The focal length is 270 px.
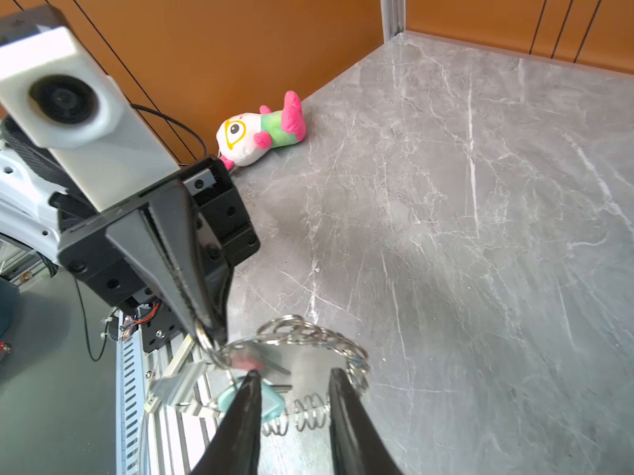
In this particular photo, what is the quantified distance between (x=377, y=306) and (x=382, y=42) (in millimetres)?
725

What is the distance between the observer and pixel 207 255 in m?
0.16

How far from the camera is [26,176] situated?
216 mm

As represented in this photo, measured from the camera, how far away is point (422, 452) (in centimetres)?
25.3

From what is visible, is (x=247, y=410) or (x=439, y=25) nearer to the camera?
(x=247, y=410)

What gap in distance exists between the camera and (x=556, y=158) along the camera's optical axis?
37.4 centimetres

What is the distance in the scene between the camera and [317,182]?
1.581 feet

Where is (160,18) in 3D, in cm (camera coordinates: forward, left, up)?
(47.4, 29.9, 38.8)

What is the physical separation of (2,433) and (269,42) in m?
0.83

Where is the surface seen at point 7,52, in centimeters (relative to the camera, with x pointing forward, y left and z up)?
(8.4, 10.9, 6.1)

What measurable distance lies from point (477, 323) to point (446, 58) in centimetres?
51.6

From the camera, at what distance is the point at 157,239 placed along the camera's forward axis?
0.12 metres

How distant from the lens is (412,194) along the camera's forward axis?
1.337 feet

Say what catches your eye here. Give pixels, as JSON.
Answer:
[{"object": "tagged key", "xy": [274, 405]}]

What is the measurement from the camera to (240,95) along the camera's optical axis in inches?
24.70

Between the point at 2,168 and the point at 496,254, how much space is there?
19.86 inches

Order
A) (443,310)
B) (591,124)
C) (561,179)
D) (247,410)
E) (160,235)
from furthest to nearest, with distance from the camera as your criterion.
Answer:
(591,124) → (561,179) → (443,310) → (160,235) → (247,410)

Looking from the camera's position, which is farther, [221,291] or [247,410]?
[221,291]
